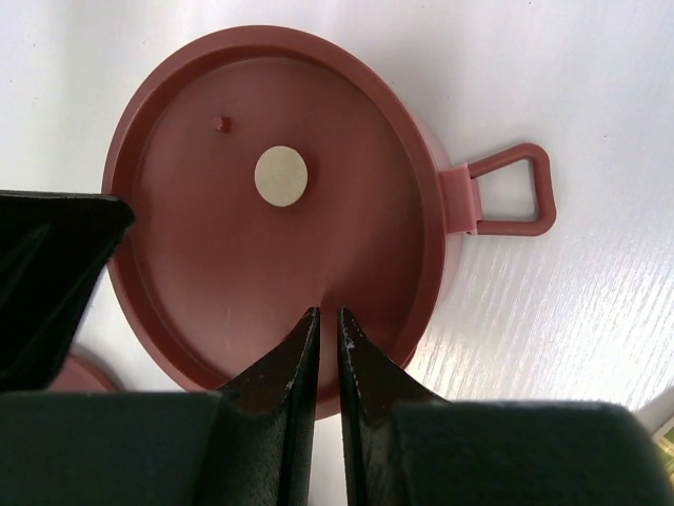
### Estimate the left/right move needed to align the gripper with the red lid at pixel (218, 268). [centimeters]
Left 4 cm.

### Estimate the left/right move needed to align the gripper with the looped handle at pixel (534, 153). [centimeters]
Right 9 cm.

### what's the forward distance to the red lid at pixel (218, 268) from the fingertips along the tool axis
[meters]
About 0.02 m.

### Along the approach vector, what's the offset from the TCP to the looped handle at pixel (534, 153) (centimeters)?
About 6 cm.

